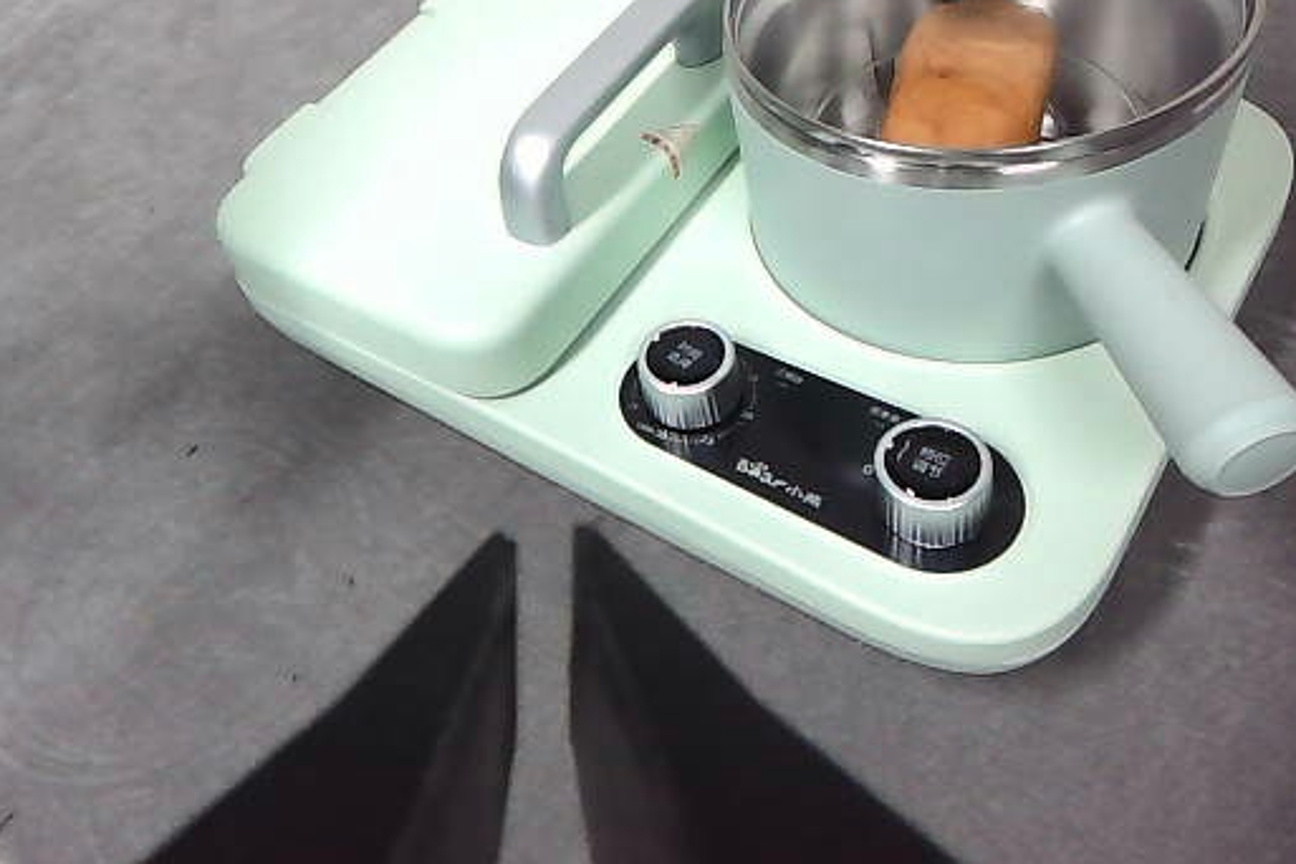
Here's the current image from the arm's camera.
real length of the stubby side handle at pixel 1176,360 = 85 millimeters
